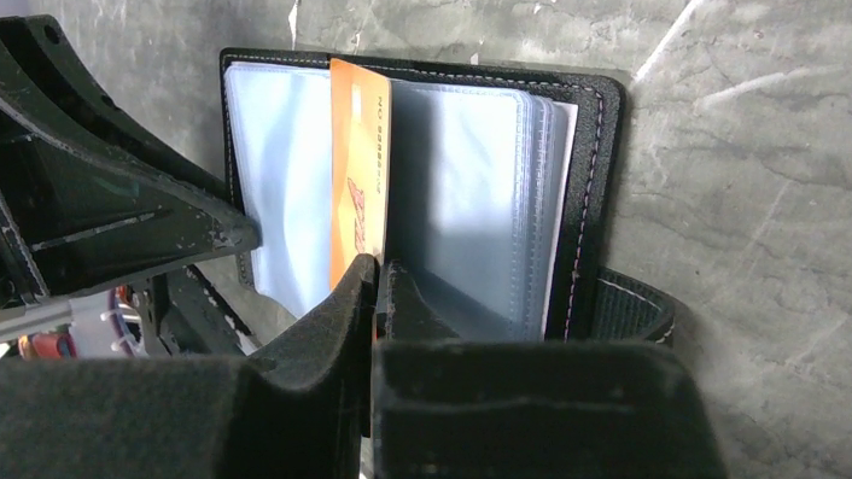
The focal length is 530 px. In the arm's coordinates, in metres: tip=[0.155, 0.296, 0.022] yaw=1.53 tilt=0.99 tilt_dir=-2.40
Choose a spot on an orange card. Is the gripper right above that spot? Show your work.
Orange card: pixel (360, 177)
Spot straight below the gripper: (425, 258)
Error right in the image ≈ -0.012 m
Error up in the image ≈ 0.025 m
Image right, in the arm's axes = (cos(yaw), sin(yaw)) = (cos(1.53), sin(1.53)) = (0.041, 0.999)
Image up, in the arm's axes = (-sin(yaw), cos(yaw)) = (-0.999, 0.041)
Move = error right × image right + error up × image up = -0.012 × (0.041, 0.999) + 0.025 × (-0.999, 0.041) = (-0.025, -0.011) m
New position = tip + move = (0.155, 0.296) + (-0.025, -0.011) = (0.130, 0.285) m
Length of the move = √((-0.025)² + (-0.011)²) = 0.027 m
Lined up (within 0.02 m)? 0.027 ≥ 0.02, so no
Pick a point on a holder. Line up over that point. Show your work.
Holder: pixel (596, 186)
Spot straight below the gripper: (425, 258)
Error right in the image ≈ 0.056 m
Error up in the image ≈ 0.030 m
Image right, in the arm's axes = (cos(yaw), sin(yaw)) = (cos(1.53), sin(1.53)) = (0.041, 0.999)
Image up, in the arm's axes = (-sin(yaw), cos(yaw)) = (-0.999, 0.041)
Move = error right × image right + error up × image up = 0.056 × (0.041, 0.999) + 0.030 × (-0.999, 0.041) = (-0.028, 0.057) m
New position = tip + move = (0.155, 0.296) + (-0.028, 0.057) = (0.127, 0.353) m
Length of the move = √((-0.028)² + 0.057²) = 0.064 m
Lined up already (within 0.02 m)? 0.064 ≥ 0.02, so no
